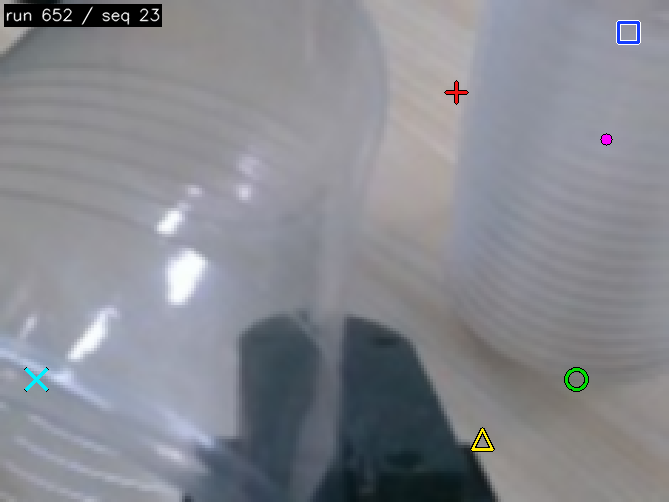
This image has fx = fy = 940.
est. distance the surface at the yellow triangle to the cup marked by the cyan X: 16.5 centimetres
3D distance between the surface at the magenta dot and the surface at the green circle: 7.0 centimetres
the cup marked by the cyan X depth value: 6.8 centimetres
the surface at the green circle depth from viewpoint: 23.3 centimetres
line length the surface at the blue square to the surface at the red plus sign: 14.1 centimetres
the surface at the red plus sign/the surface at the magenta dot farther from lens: the surface at the red plus sign
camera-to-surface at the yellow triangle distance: 22.0 centimetres
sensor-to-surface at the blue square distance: 17.2 centimetres
